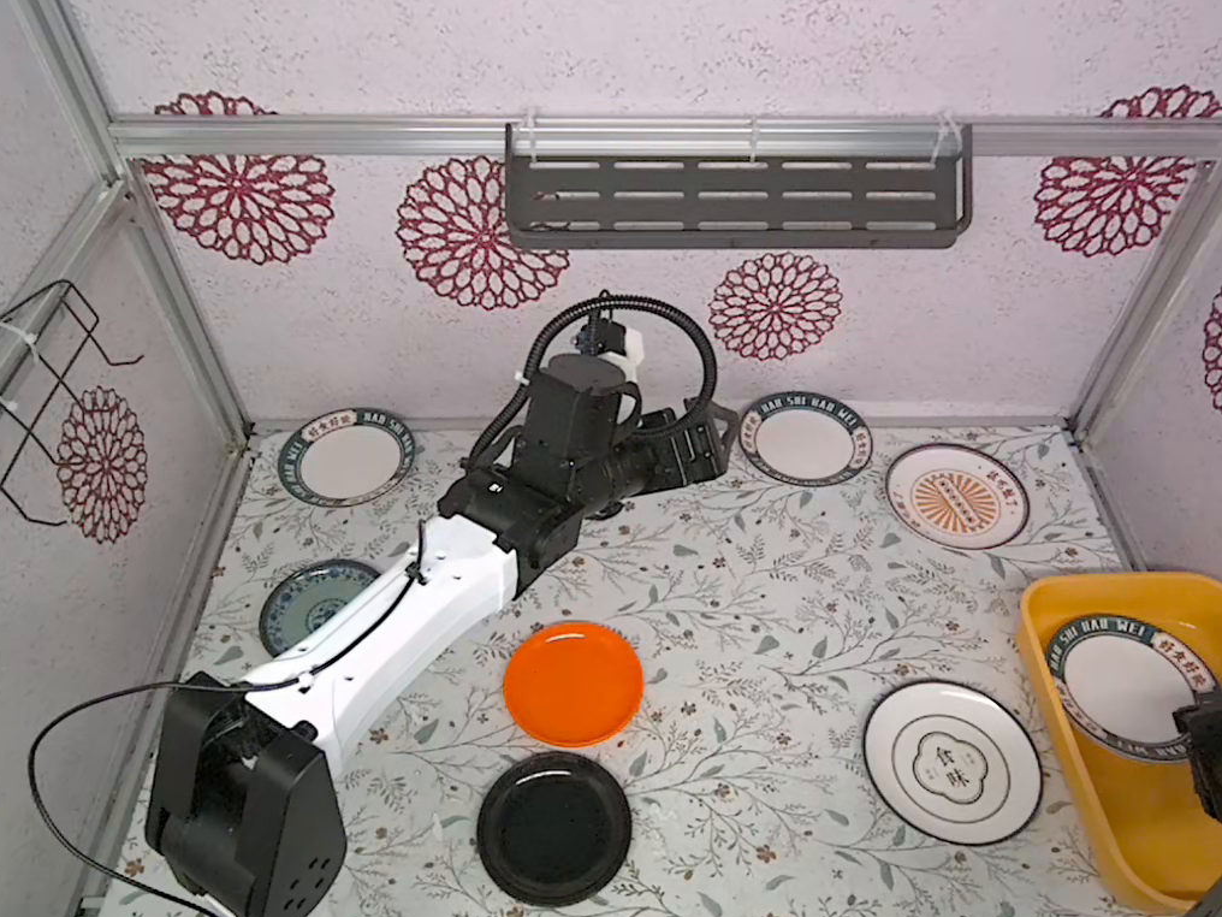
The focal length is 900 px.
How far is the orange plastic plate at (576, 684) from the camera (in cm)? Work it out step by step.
Opposite edges: (528, 637), (623, 732)
True span ≈ 14.8 cm
Span in the image = √((623 − 528)² + (732 − 637)²) = 134 px
Depth = focal length × true span / span in the image = 900 × 14.8 / 134 = 99.4 cm
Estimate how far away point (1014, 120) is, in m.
0.958
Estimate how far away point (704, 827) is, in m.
0.889
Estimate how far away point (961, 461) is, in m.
1.190
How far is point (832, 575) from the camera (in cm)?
108.8
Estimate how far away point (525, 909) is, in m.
0.833
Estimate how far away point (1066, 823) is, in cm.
89.2
